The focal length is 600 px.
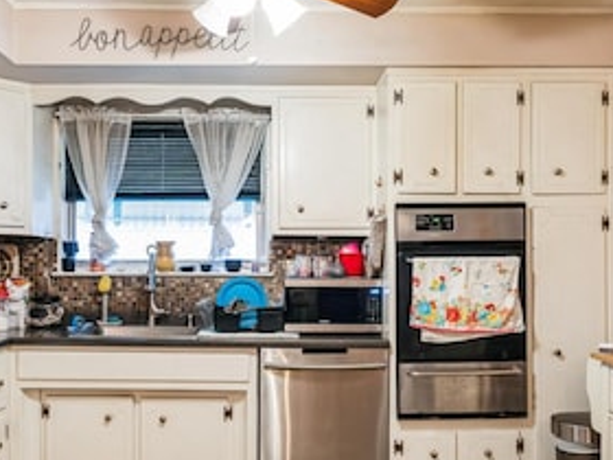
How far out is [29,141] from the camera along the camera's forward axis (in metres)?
3.27

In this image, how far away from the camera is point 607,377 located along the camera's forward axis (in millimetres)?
2225

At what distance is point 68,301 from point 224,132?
1.36m

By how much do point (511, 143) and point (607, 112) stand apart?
512 millimetres

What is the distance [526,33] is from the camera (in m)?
3.09

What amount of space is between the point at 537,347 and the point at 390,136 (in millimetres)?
1290

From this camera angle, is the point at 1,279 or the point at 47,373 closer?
the point at 47,373

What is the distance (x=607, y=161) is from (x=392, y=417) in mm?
1681

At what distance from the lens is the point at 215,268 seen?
356cm

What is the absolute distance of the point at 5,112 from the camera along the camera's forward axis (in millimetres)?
3188

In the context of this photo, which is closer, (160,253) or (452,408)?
(452,408)

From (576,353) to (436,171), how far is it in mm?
1159

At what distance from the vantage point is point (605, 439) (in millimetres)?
2232

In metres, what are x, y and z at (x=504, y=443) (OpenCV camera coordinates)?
(0.99, 1.08, 2.98)

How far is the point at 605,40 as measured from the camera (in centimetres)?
310

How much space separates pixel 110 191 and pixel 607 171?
8.97ft

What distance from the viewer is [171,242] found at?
11.8 ft

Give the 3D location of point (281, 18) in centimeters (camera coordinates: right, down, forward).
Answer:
(-9, -71, 207)

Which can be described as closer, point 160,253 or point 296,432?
point 296,432

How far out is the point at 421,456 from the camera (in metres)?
2.96

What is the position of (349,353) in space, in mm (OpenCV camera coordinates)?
(208, 619, 2946)
